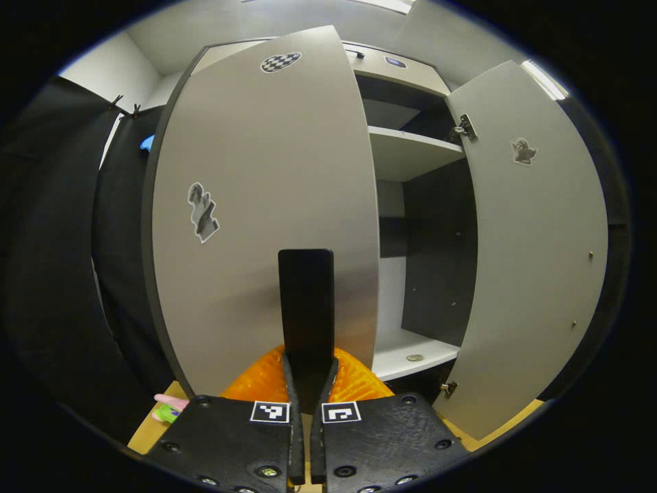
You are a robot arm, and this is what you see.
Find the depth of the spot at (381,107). 16.0 inches.
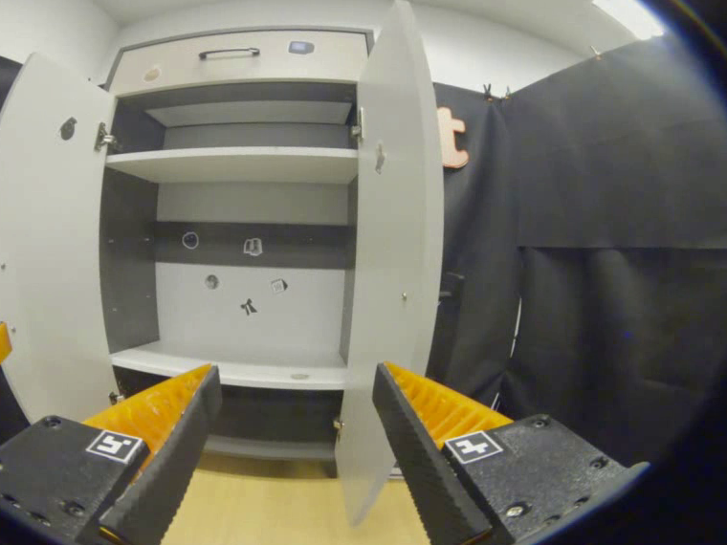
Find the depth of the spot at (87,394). 10.0 inches.
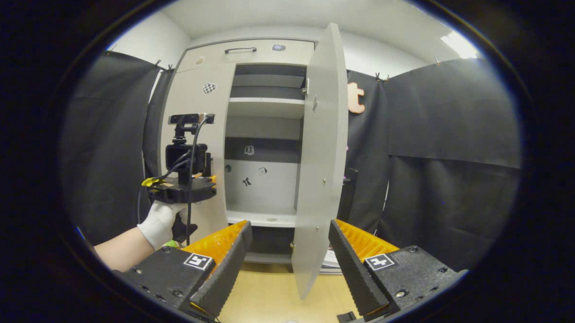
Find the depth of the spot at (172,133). 11.0 inches.
